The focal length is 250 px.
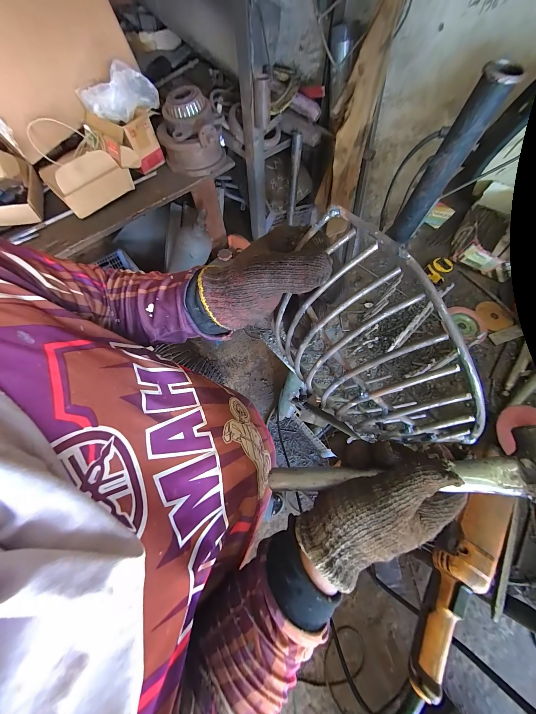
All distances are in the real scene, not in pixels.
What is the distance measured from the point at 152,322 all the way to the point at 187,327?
4.1 centimetres

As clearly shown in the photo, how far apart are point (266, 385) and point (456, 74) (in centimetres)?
129.8

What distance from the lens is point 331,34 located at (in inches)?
30.26

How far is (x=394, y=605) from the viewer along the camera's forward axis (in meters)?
0.998

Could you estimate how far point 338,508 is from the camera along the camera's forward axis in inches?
8.02

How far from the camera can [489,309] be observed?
0.539 metres

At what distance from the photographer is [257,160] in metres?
0.945

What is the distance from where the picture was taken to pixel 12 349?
0.504 feet

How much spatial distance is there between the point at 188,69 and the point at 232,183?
1.493 feet

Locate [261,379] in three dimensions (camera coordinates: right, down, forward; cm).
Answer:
(-3.5, 12.8, 139.9)

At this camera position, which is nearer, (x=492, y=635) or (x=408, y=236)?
(x=408, y=236)

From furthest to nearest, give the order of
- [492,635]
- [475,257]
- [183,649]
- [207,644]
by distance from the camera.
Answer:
[492,635]
[475,257]
[207,644]
[183,649]

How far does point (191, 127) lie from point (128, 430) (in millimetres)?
1029

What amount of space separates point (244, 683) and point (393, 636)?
1286 millimetres

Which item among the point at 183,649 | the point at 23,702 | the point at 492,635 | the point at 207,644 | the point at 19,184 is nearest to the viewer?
the point at 23,702

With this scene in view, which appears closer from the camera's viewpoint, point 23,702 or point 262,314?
point 23,702

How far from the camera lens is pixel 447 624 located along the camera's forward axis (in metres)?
0.307

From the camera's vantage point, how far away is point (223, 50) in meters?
1.130

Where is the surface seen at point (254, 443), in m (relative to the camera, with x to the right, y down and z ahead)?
(-0.018, 0.115, 0.331)

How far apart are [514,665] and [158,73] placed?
2817 millimetres

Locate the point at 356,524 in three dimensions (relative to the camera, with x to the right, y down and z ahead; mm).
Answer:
(68, 129, 192)

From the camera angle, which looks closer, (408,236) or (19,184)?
(408,236)

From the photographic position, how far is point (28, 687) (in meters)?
0.094
